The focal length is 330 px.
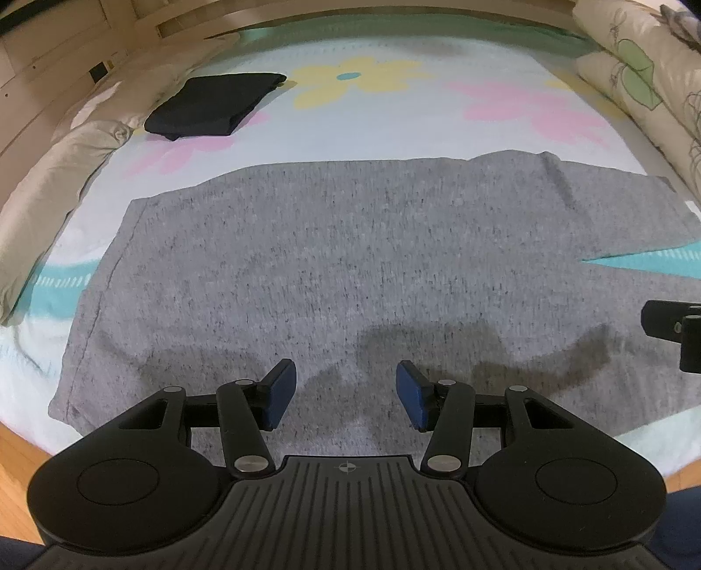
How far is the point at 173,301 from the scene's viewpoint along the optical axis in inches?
13.05

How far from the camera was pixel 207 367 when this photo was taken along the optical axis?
0.285 m

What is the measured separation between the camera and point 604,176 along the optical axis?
364 mm

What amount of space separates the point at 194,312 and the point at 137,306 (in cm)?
8.8

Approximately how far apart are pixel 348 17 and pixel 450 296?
1286 millimetres

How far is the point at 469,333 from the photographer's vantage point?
26.8 centimetres

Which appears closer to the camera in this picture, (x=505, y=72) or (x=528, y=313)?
(x=528, y=313)

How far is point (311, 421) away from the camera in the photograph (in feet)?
0.810

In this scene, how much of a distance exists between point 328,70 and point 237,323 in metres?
0.680

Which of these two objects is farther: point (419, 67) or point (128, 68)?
point (128, 68)

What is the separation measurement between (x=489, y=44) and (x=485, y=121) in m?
0.635

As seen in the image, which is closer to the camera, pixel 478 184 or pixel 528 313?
pixel 528 313

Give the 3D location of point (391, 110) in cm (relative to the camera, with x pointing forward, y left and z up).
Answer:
(51.3, -8.6, 32.7)

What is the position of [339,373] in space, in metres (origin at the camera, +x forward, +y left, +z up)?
(0.266, 0.003, -0.064)

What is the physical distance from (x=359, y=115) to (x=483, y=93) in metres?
0.279

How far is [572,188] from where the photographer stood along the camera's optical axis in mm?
349

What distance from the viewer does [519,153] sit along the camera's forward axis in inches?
15.45

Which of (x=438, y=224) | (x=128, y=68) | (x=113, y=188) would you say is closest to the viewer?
(x=438, y=224)

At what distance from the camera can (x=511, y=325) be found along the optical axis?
0.265 m

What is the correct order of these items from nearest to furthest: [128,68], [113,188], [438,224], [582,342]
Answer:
1. [582,342]
2. [438,224]
3. [113,188]
4. [128,68]

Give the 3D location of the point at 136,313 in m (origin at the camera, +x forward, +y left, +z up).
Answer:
(0.330, 0.239, -0.020)

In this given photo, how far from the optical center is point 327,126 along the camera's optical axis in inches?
19.92
